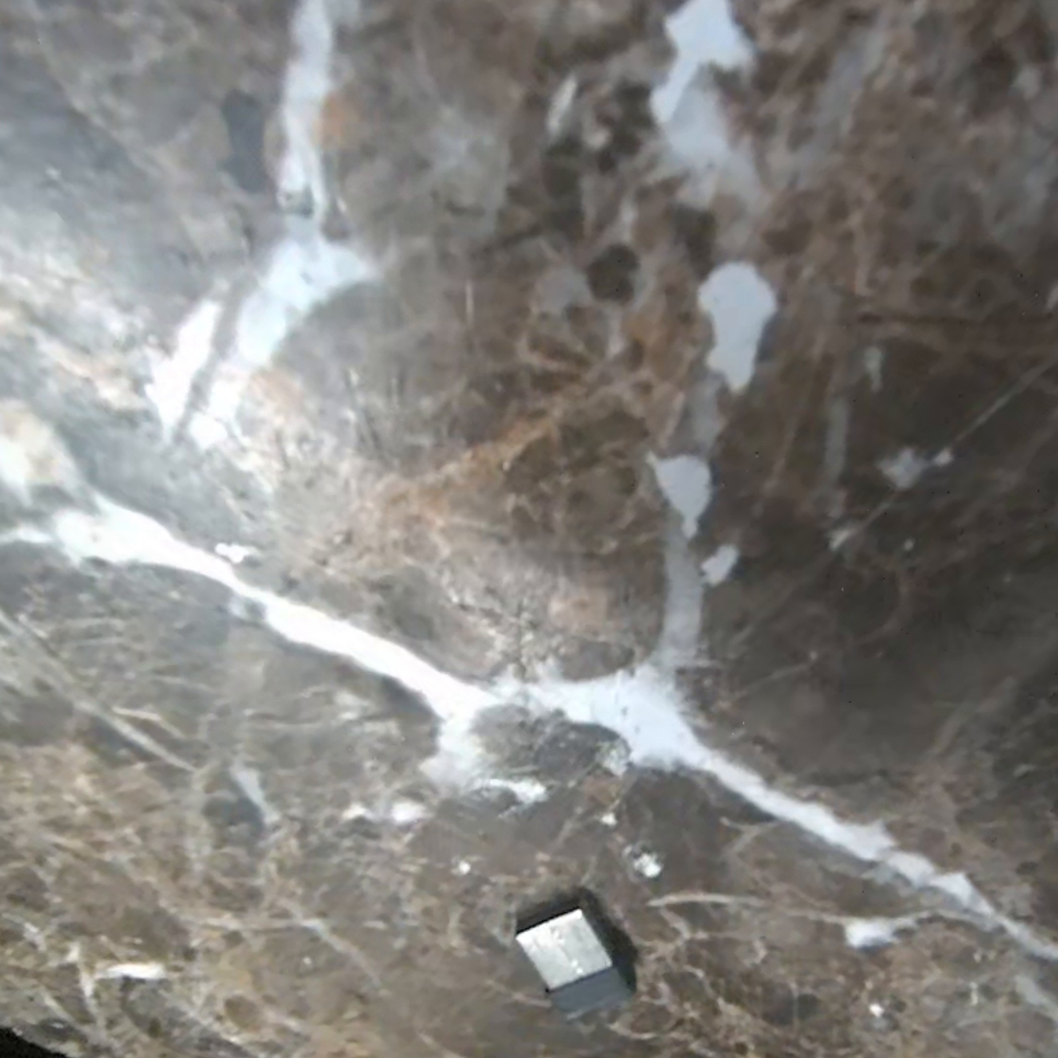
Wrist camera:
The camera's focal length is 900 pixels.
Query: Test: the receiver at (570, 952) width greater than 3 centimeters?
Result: no
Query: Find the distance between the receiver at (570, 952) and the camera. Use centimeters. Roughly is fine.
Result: 15 centimeters
